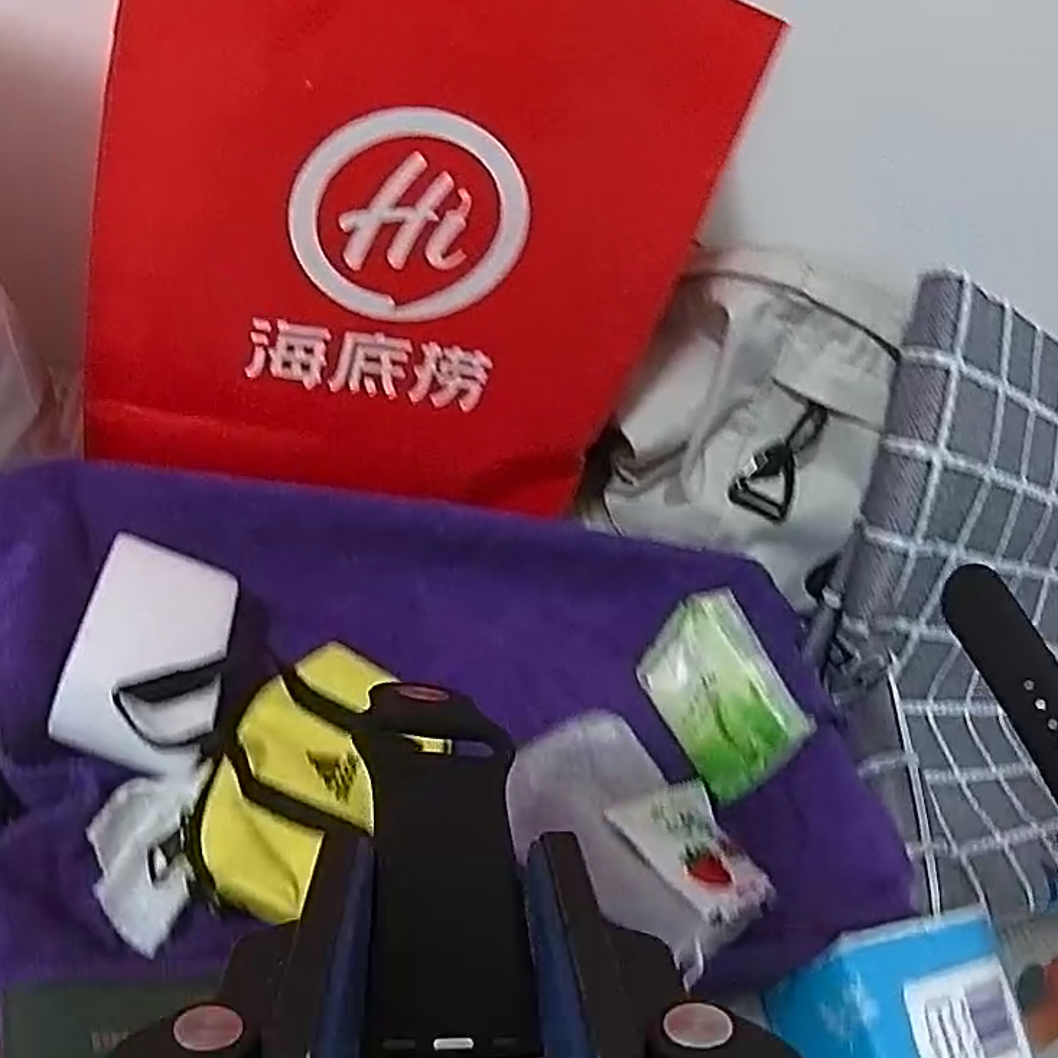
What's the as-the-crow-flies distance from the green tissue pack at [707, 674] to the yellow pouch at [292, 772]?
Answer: About 17.8 cm
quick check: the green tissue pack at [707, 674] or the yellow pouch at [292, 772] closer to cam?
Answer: The yellow pouch
